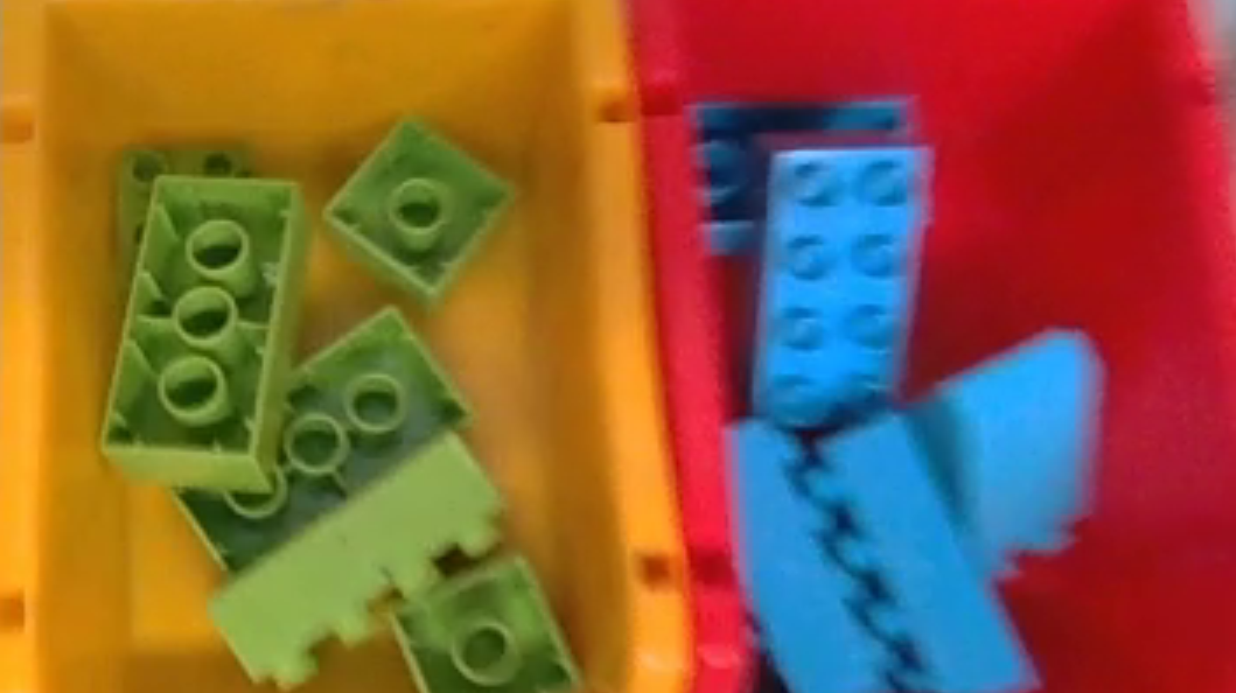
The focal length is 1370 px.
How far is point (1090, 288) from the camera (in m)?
0.30
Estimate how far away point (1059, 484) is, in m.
0.30
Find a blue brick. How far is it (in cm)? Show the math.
Pixel: (845, 204)
Edge pixels: (824, 424), (851, 153)
Span in the image = √((851 - 824)² + (424 - 153)²) = 272 px
True span ≈ 6.1 cm
Distance = focal length · true span / span in the image = 1370 · 6.1 / 272 = 30.7 cm
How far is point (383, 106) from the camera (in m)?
0.31
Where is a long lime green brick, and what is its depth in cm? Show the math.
Pixel: (215, 309)
Edge pixels: (182, 483), (232, 179)
Span in the image = √((232 - 182)² + (483 - 179)²) = 308 px
True span ≈ 6.8 cm
Distance = focal length · true span / span in the image = 1370 · 6.8 / 308 = 30.2 cm
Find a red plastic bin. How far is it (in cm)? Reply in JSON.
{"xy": [1055, 64], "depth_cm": 30.2}
